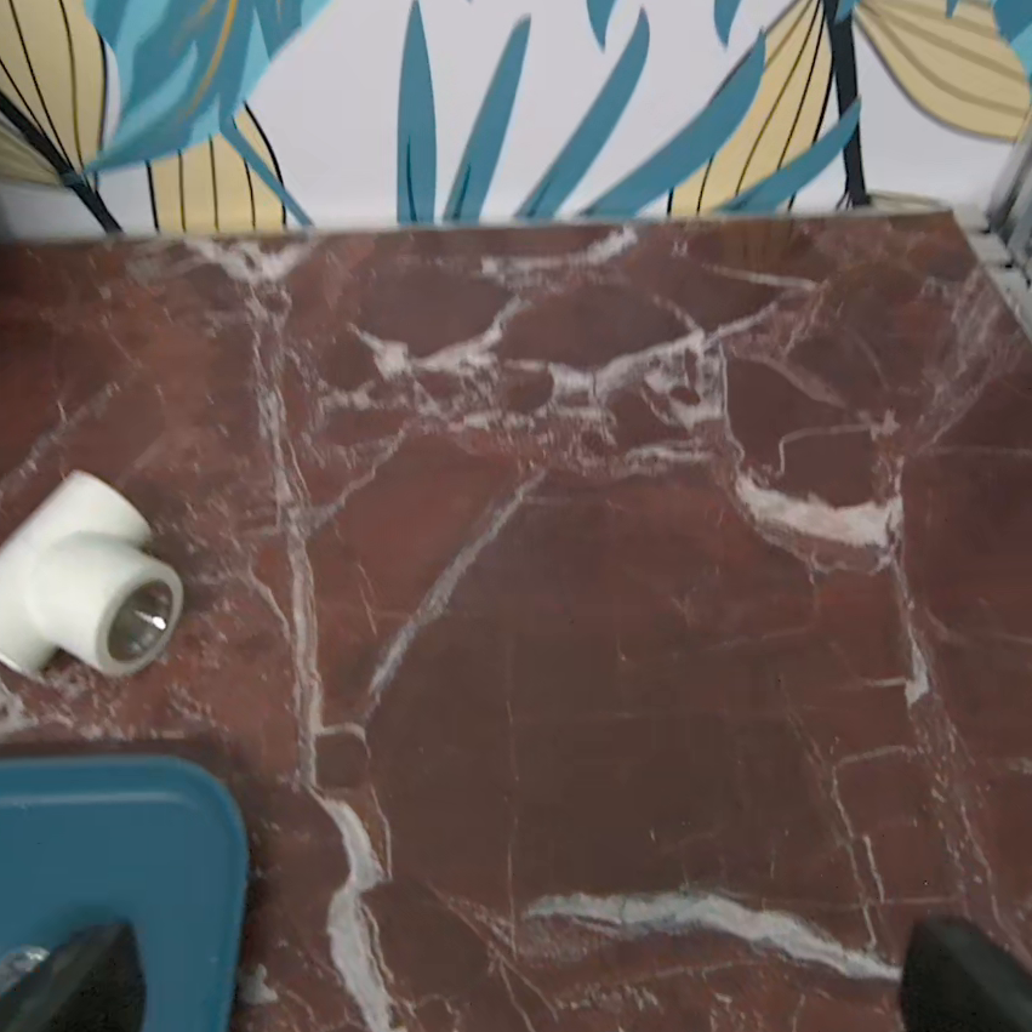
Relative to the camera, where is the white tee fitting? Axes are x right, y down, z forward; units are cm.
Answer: (-14.4, 2.8, 26.3)
